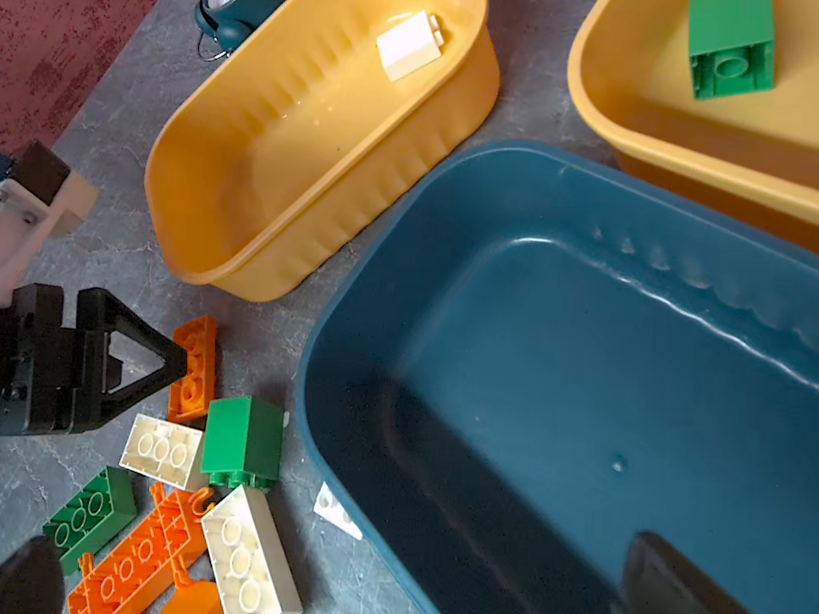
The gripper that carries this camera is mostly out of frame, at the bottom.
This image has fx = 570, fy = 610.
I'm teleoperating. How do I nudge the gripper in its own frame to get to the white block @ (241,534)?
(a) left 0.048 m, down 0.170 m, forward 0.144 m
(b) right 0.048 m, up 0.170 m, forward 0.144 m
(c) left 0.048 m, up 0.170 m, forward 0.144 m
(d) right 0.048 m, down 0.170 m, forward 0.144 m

a

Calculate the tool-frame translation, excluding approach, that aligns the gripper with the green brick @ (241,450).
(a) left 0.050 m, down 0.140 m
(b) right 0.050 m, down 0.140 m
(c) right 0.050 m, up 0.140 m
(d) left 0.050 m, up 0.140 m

a

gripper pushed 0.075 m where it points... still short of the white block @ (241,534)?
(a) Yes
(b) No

a

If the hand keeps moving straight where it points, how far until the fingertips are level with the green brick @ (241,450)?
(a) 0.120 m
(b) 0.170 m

b

